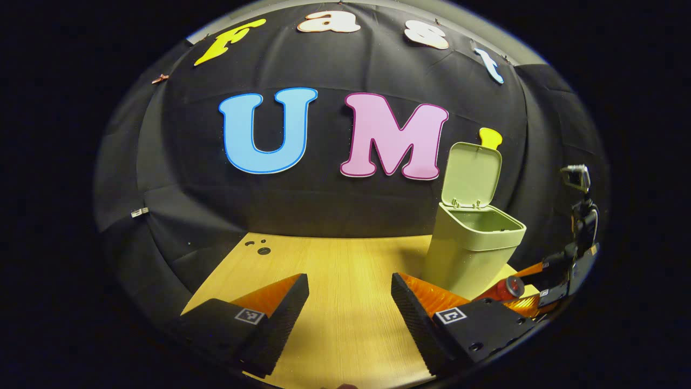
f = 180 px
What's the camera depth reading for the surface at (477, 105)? About 41.7 centimeters
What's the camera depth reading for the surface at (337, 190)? About 56.5 centimeters
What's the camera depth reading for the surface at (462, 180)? About 40.7 centimeters
